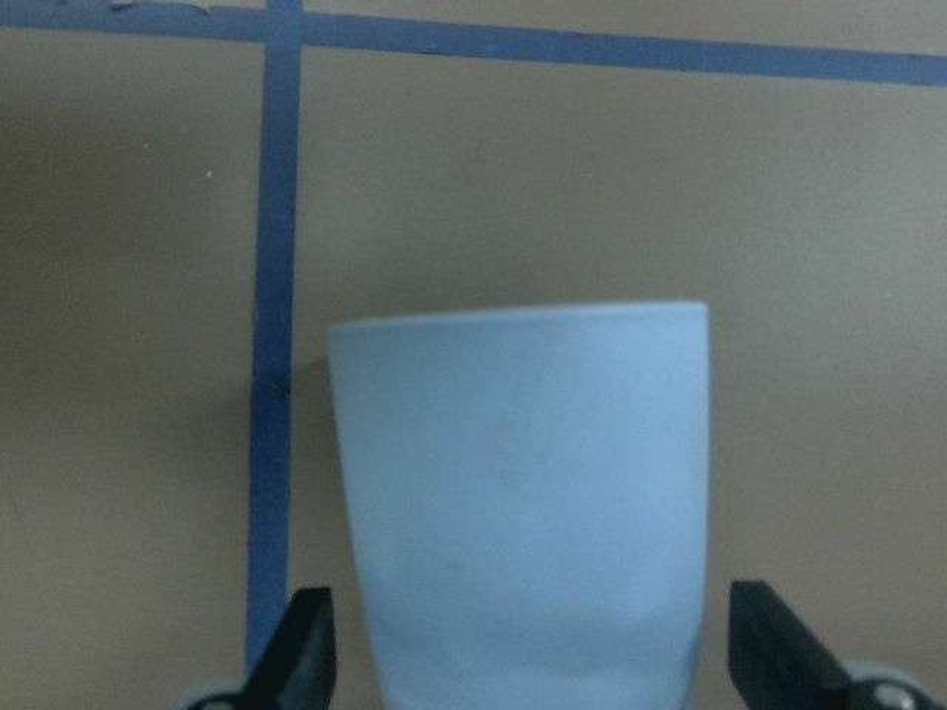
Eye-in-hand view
| TCP correction for the cup at (524,444) (mm; count right and down as positive) | [-1, -38] |
